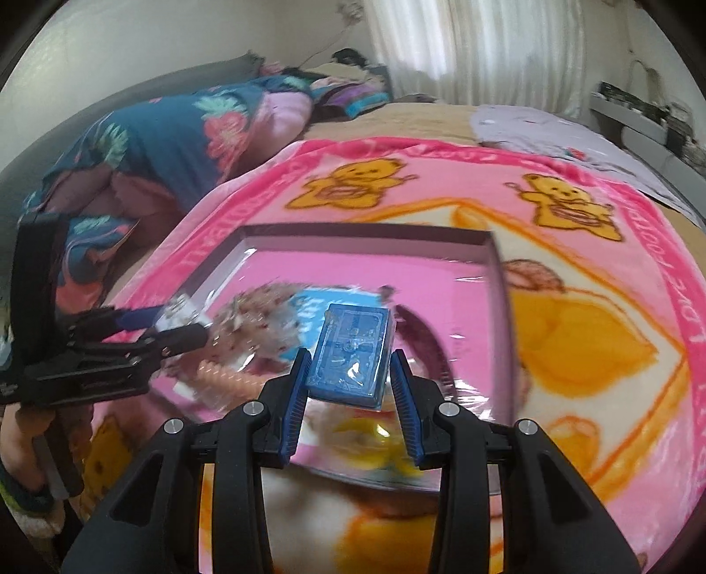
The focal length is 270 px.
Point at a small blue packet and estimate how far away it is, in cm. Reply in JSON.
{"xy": [353, 353], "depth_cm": 10.7}
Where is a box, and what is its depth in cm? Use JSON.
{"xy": [366, 234], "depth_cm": 28.4}
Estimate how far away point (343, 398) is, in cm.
9.8
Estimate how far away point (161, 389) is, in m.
0.199
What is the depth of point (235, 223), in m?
0.426
